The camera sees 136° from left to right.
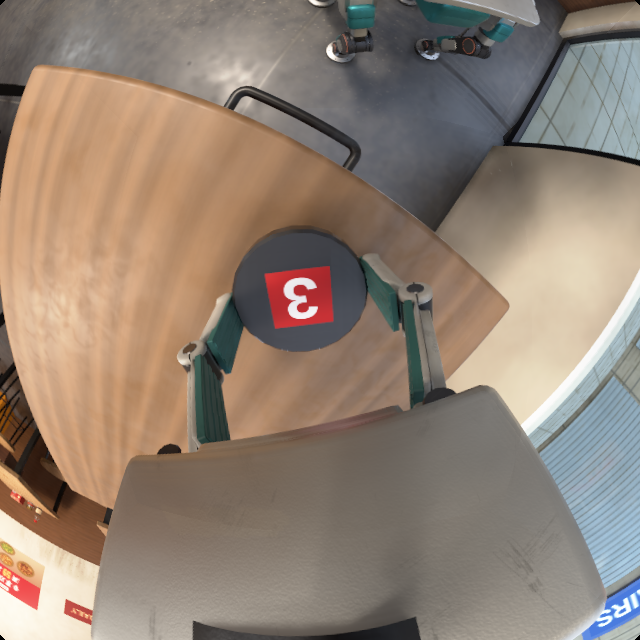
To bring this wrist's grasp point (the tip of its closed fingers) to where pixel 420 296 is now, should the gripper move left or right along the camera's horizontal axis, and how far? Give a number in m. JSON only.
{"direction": "right", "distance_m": 0.058}

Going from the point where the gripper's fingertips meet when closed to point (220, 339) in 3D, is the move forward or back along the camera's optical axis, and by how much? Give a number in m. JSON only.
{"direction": "back", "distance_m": 0.031}

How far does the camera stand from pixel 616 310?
0.292m

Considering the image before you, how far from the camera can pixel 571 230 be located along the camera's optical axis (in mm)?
426

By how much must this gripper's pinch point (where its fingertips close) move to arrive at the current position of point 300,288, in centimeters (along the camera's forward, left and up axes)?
(-0.3, 0.0, 0.6)

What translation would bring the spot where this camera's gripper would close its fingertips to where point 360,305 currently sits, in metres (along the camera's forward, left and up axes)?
(0.009, -0.040, -0.004)

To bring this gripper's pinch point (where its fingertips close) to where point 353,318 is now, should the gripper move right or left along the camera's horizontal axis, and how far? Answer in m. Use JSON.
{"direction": "right", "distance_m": 0.035}

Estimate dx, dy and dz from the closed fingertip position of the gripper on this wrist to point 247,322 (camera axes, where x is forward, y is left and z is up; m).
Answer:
(0.007, 0.037, -0.015)

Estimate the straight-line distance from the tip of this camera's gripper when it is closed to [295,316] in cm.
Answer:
1.4

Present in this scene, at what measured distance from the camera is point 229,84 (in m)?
0.614

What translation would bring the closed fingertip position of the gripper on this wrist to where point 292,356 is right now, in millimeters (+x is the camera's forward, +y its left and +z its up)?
(92, 15, -49)

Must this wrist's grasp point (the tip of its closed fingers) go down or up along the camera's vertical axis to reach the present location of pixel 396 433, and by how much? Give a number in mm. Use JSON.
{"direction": "down", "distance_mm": 35}

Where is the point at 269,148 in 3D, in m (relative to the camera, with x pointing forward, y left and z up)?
(0.165, 0.036, 0.123)

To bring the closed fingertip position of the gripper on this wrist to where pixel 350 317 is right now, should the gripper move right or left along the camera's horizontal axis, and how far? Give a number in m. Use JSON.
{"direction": "right", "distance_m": 0.033}

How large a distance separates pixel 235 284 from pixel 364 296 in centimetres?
8.4

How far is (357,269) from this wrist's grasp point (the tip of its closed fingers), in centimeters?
4.1

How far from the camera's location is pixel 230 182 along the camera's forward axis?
17.5 cm

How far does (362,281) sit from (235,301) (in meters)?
0.083

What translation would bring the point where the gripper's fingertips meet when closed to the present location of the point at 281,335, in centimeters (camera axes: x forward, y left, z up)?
(1.5, 1.4, -2.4)

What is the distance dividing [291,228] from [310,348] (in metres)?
0.086
